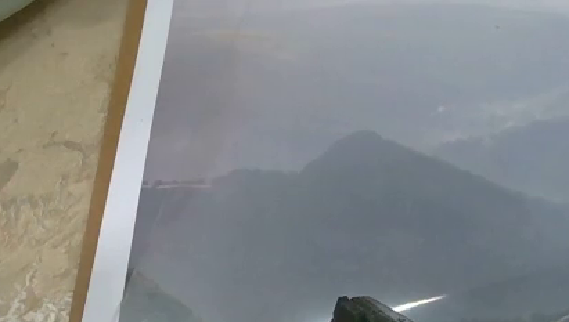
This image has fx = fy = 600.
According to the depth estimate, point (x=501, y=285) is 19.6 cm from the camera.
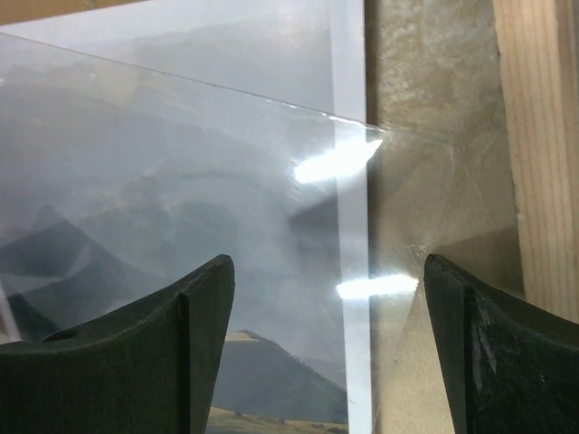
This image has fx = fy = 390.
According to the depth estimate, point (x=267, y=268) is 18.2 cm from the camera.
